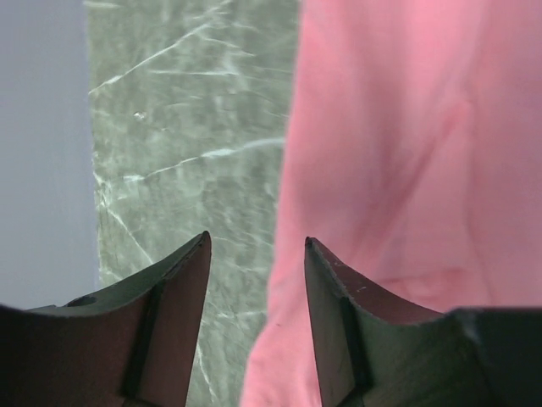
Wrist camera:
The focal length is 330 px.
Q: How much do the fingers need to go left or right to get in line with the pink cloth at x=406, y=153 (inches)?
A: right: 3.2 inches
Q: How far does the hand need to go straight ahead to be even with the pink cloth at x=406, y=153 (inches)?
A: approximately 2.2 inches
